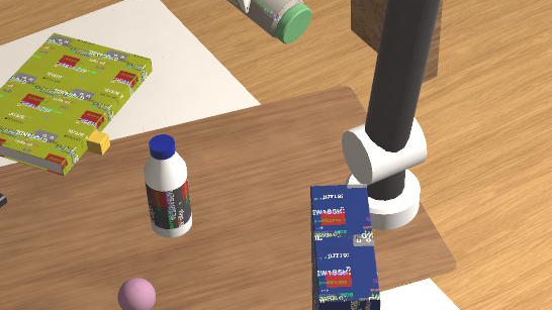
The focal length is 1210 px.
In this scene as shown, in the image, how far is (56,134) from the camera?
1587 mm

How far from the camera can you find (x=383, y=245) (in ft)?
4.77

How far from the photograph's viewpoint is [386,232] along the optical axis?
4.819 ft

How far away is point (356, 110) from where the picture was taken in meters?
1.64

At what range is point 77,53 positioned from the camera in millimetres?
1714

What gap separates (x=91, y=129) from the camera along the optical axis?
1593 mm

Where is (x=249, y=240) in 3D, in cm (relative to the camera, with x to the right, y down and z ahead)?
(-3.2, 10.4, 146.6)

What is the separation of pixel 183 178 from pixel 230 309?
0.537 feet

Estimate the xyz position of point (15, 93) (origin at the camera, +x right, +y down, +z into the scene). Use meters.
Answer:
(-0.355, -0.084, 1.652)

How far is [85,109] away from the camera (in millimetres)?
1622

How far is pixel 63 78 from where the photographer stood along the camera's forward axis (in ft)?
5.49

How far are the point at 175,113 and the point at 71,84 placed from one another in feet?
0.50

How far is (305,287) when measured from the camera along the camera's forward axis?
1409mm

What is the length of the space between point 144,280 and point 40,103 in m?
0.38

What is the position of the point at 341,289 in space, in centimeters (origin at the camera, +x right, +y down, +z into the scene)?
(6.1, 12.5, 112.5)
